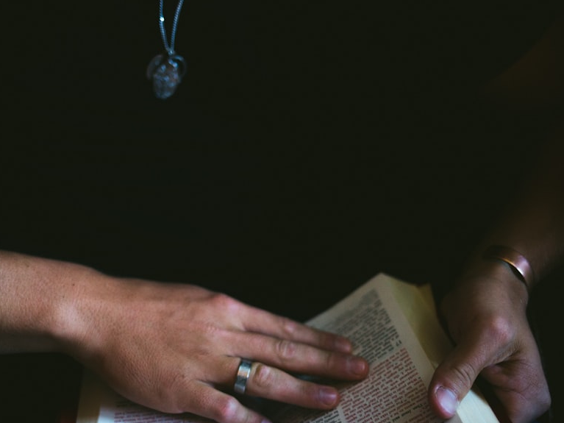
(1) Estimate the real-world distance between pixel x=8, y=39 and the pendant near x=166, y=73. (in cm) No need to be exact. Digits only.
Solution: 10
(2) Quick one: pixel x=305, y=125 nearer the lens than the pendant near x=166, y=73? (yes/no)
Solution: no
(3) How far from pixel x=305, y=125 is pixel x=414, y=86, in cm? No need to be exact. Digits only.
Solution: 8
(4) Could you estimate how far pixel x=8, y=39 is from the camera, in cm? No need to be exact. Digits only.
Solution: 40
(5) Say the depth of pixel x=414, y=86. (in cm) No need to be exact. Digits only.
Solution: 45
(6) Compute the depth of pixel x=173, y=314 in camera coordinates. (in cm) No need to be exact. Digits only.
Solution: 38
